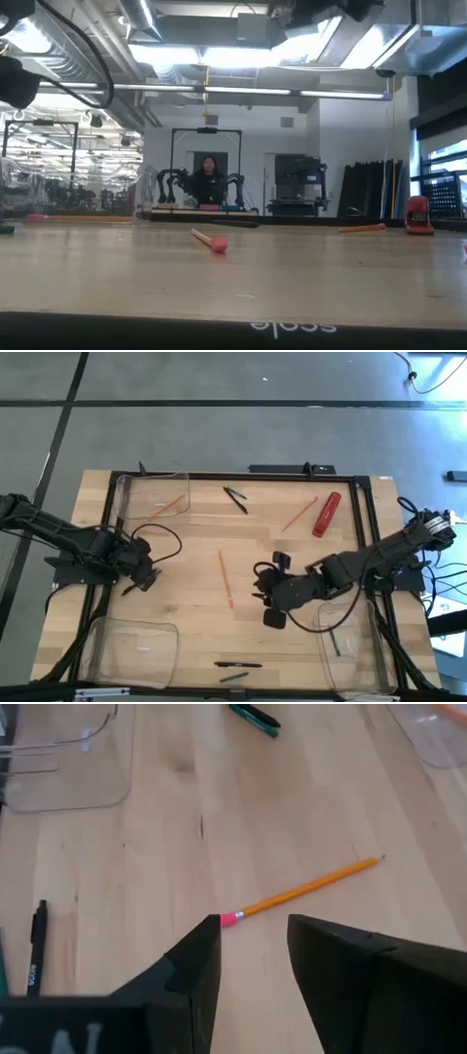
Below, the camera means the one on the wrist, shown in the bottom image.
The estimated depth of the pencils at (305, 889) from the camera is 0.33 m.
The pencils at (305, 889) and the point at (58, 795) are 0.29 m apart.
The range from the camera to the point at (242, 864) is 0.34 m.
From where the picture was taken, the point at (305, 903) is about 0.33 m away.
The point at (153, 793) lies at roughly 0.38 m from the camera.
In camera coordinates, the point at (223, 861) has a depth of 0.34 m.
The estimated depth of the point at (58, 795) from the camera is 0.34 m.
